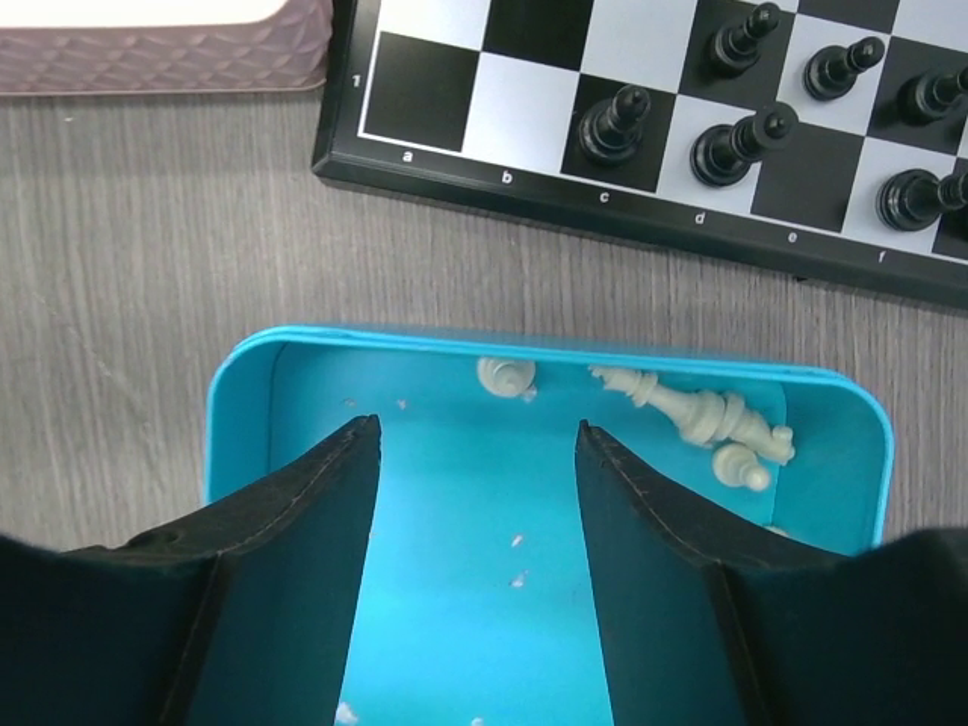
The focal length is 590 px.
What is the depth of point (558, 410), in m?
0.21
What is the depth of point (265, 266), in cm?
20.4
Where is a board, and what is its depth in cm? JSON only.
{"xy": [456, 102], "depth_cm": 18.4}
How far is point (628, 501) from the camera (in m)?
0.10
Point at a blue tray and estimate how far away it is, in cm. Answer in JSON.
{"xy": [475, 626], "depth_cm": 21.8}
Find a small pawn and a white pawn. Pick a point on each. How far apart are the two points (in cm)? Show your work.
Small pawn: pixel (832, 71), depth ≈ 17.8 cm
White pawn: pixel (737, 468), depth ≈ 20.7 cm
Difference in the image plane ≈ 12.7 cm
Depth difference = 20.7 − 17.8 = 2.9 cm
Straight-line distance = √(difference in the image plane² + depth difference²) = √(12.7² + 2.9²) = 13.0 cm
